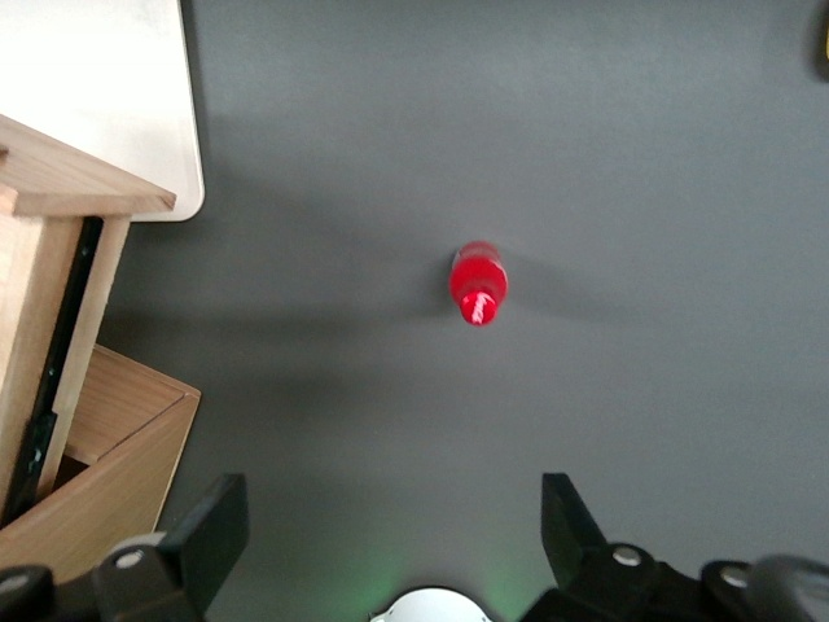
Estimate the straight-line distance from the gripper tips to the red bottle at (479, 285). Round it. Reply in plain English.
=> The fingertips are 25cm from the red bottle at (479, 285).
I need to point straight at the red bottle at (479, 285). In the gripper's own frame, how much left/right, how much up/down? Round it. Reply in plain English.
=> The sideways and vertical offset from the gripper's axis to the red bottle at (479, 285) is 6cm to the right and 4cm up.
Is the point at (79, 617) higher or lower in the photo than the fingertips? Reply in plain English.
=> The point at (79, 617) is lower in the photo.
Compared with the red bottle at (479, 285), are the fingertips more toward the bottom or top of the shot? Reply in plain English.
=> The fingertips are closer to the bottom edge than the red bottle at (479, 285).
